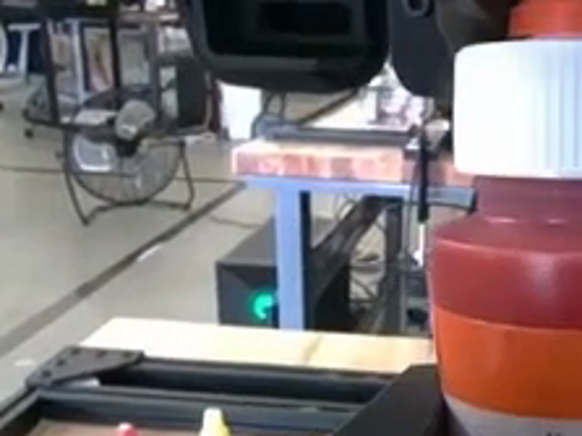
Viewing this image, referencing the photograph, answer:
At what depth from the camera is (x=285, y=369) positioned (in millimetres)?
658

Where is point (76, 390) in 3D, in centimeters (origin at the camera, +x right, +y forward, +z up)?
(-14.5, 63.8, -12.2)

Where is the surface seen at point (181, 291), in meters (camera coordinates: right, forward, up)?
(-0.388, 3.339, -0.277)

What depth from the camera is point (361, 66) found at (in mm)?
177

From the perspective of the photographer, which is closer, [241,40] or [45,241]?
[241,40]

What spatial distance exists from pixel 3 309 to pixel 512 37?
3.326 metres

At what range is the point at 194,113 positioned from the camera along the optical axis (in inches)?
214.82

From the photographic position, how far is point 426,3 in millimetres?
149

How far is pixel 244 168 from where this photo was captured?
1.661 meters

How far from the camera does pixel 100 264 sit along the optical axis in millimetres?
3639

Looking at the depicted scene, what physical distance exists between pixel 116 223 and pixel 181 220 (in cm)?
28.5

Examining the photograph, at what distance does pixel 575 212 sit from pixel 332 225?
188.3 centimetres

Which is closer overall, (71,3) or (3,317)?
(3,317)

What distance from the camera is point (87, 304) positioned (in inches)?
128.48

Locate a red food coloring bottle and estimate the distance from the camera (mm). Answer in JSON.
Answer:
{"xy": [567, 392], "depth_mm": 83}

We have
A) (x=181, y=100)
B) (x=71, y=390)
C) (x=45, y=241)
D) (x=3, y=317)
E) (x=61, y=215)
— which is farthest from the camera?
(x=181, y=100)

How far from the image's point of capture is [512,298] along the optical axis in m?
0.085

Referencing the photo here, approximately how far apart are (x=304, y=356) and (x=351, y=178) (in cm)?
92.1
